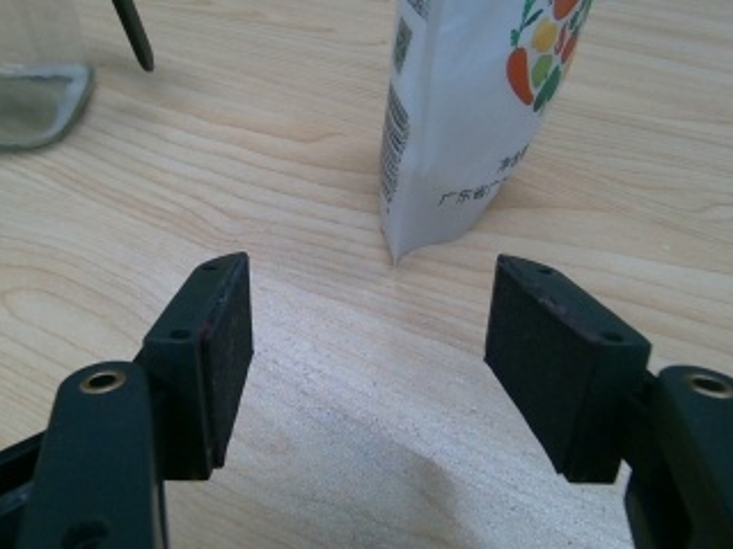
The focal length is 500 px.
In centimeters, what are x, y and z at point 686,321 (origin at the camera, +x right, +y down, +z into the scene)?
(9.8, 1.5, 16.1)

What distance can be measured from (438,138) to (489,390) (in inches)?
2.78

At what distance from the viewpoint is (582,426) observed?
0.08 meters

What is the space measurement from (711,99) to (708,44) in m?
0.07

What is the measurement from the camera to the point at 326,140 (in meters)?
0.21

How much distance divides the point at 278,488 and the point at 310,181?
0.380 feet

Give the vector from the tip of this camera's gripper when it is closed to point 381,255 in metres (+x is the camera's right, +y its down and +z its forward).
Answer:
(0.005, -0.013, 0.057)

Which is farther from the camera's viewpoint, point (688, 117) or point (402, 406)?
point (688, 117)

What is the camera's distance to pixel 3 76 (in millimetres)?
229

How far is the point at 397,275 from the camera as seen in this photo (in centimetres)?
16.4

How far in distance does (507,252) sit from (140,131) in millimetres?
159

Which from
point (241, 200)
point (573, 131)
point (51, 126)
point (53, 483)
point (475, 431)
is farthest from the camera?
point (573, 131)

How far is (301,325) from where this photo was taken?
5.81 inches

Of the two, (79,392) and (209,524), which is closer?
(79,392)

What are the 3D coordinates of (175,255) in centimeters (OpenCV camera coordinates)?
(-6.4, -0.7, 16.3)

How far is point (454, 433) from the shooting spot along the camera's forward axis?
129 millimetres

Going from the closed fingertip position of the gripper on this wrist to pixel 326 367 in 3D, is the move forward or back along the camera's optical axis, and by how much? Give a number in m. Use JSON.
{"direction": "forward", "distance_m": 0.026}

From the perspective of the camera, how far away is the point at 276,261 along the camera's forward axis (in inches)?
6.46

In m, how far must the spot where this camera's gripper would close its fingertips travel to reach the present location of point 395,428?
0.04

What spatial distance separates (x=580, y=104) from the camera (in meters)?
0.25

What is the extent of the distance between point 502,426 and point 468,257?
0.199 ft

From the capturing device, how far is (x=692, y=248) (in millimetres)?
184

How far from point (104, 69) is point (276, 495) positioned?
0.754 feet

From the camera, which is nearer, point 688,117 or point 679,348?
point 679,348

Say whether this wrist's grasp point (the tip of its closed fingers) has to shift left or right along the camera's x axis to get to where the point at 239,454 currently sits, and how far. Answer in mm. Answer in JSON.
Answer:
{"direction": "left", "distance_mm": 32}

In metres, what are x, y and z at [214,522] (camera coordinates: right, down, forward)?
(-0.034, 0.056, 0.109)

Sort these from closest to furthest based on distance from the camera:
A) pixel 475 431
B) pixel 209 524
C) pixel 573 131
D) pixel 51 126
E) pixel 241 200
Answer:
pixel 209 524, pixel 475 431, pixel 241 200, pixel 51 126, pixel 573 131
